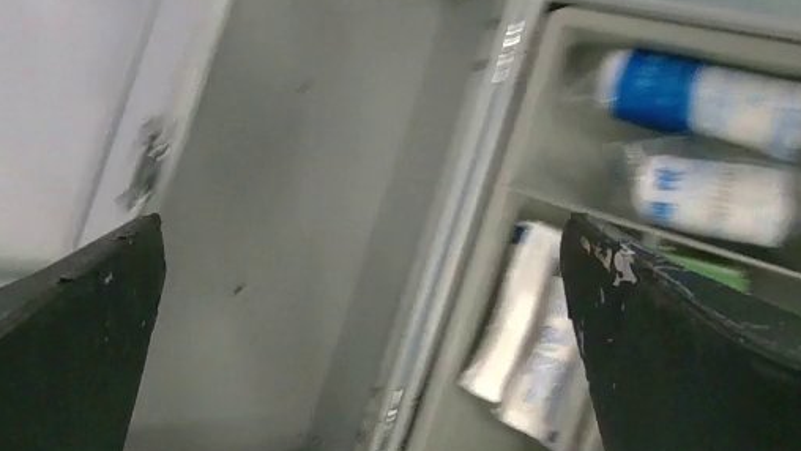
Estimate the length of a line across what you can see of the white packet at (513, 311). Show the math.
Physical span ~ 8.4 cm
Endpoints: (481, 397), (545, 226)
Apparent span = sqrt((545 - 481)**2 + (397 - 226)**2) = 183 px
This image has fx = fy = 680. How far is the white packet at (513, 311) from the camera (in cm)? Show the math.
Distance from the camera = focal length * physical span / apparent span = 680 * 8.4 / 183 = 31.2 cm
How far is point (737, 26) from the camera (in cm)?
27.7
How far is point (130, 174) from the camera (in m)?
0.199
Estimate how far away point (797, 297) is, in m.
0.261
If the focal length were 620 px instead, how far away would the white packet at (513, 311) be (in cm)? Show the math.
Distance from the camera = focal length * physical span / apparent span = 620 * 8.4 / 183 = 28.5 cm
